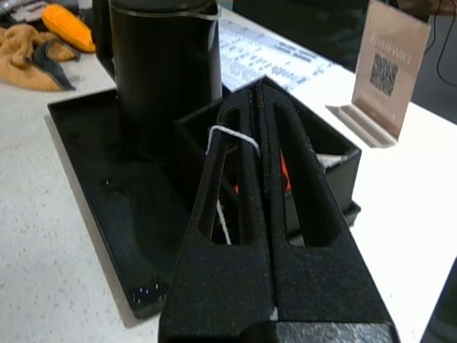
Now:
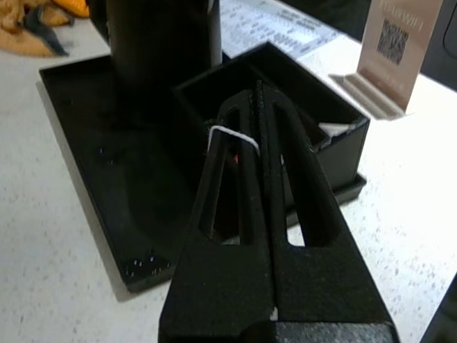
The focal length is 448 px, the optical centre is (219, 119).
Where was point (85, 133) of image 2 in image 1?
[92, 165]
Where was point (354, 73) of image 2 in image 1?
[349, 103]
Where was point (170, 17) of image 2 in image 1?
[172, 55]
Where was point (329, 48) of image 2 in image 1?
[324, 80]
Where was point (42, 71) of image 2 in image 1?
[50, 105]
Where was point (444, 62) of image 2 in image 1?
[438, 89]
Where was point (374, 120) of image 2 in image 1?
[366, 150]
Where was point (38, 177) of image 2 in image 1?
[48, 208]
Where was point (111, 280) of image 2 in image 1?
[118, 306]
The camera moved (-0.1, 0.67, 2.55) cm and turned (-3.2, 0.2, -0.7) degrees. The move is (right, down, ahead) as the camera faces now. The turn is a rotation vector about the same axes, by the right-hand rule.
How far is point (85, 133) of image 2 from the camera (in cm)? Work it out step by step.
Match in image 1: (92, 165)
Lens distortion: small
Corrected for the turn = (92, 165) rotated by (3.2, -0.2, 0.7) degrees = (90, 138)
Shift in x = 90 - 85 = 5 px, too small to triangulate
Depth by eye ≈ 51.6 cm
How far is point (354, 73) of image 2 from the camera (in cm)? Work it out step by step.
Match in image 1: (349, 103)
Lens distortion: small
Corrected for the turn = (349, 103) rotated by (3.2, -0.2, 0.7) degrees = (348, 79)
Shift in x = 348 - 354 = -6 px, too small to triangulate
Depth by eye ≈ 59.8 cm
